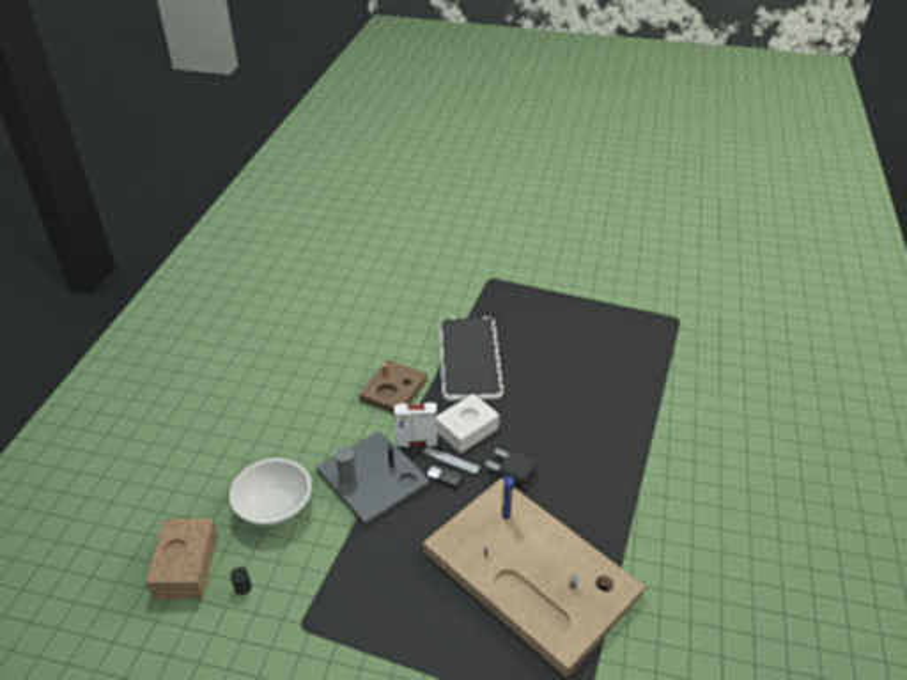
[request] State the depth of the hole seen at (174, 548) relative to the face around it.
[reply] 0.5 cm
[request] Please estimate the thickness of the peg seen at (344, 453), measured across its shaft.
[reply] 2.2 cm
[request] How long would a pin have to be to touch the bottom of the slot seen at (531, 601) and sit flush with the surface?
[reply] 0.7 cm
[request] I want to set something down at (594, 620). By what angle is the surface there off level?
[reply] 1 deg
